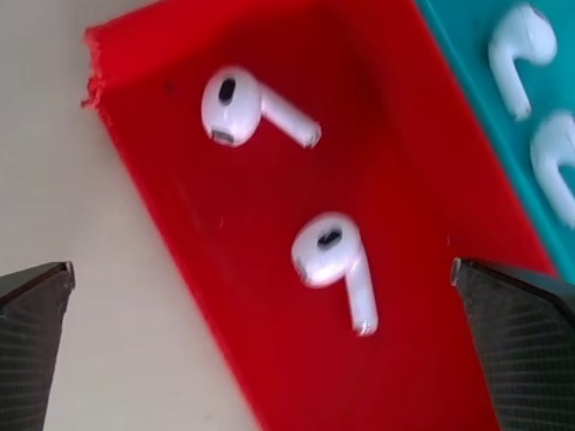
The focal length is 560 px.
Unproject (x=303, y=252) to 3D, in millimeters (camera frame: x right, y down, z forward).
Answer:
(5, 13, 190)

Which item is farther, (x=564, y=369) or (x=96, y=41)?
(x=96, y=41)

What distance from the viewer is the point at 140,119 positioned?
18.9 cm

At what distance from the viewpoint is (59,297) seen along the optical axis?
0.094 meters

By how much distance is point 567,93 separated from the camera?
24.1cm

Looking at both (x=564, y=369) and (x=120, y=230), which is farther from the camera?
(x=120, y=230)

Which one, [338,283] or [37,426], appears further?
[338,283]

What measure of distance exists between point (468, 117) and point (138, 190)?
0.113m

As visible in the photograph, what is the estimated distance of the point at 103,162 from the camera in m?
0.188

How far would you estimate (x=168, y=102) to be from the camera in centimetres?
19.3

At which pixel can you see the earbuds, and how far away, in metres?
(331,255), 0.188 metres

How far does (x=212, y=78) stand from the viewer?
186 millimetres

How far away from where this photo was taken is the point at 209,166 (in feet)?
0.638

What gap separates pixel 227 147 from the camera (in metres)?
0.198

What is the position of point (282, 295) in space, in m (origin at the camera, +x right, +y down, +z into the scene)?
(-0.002, 0.028, 0.197)

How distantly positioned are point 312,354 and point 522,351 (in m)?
0.119

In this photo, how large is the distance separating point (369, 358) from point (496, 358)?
0.112 meters

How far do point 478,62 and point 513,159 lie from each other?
0.044m
